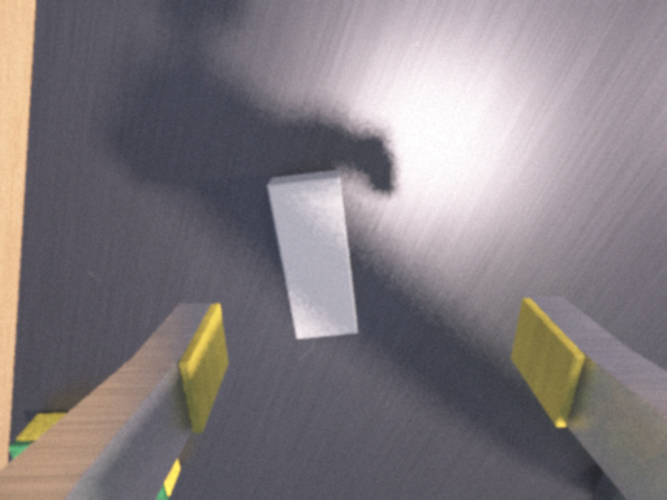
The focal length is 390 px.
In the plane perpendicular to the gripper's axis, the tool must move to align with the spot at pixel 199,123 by 82 mm to the left and 49 mm up.
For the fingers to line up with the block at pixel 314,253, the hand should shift 21 mm to the left.
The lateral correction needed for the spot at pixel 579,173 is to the right.
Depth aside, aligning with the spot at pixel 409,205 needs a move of 34 mm to the right and 4 mm up.
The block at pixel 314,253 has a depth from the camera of 220 mm.
